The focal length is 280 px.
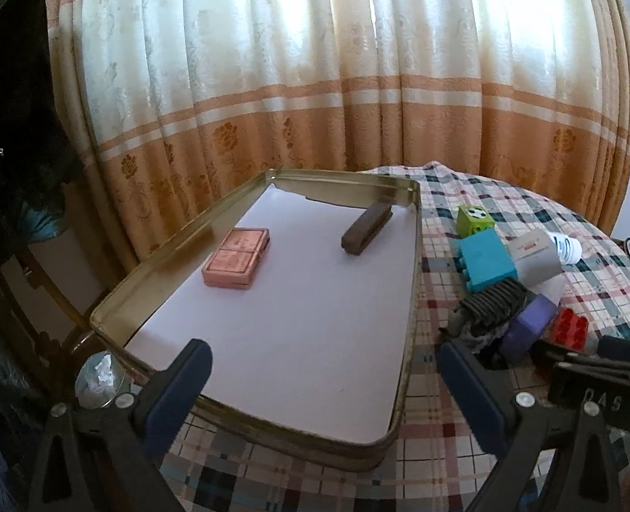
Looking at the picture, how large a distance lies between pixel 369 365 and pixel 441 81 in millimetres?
597

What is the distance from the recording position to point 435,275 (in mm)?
235

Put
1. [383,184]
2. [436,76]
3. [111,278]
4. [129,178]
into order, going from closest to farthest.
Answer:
[383,184] < [436,76] < [129,178] < [111,278]

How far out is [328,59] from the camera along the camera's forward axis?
0.494 meters

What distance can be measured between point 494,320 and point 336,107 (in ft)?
1.857

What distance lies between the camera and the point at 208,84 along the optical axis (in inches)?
22.18

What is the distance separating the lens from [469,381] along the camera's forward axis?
7.4cm

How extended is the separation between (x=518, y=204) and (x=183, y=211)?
3.027ft

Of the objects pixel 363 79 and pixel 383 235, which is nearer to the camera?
pixel 383 235

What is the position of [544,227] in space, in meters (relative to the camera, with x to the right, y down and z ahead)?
(0.307, -0.041, 0.274)

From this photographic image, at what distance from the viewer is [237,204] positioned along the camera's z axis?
30.5 centimetres

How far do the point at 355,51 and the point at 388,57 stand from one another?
2.92 inches

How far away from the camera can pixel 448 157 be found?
1.828 ft

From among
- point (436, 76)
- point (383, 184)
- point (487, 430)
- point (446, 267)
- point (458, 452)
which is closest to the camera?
point (487, 430)

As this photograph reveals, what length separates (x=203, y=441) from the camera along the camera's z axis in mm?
123

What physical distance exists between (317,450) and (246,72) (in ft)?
2.549

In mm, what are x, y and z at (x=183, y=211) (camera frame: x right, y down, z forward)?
(-415, -143, 797)

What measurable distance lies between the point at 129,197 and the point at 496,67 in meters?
1.140

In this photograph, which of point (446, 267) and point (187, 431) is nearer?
point (187, 431)

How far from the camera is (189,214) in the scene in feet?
2.587

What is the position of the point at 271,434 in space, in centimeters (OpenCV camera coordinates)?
(-1.8, 7.1, 9.2)

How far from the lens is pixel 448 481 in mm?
94

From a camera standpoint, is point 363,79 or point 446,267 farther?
point 363,79
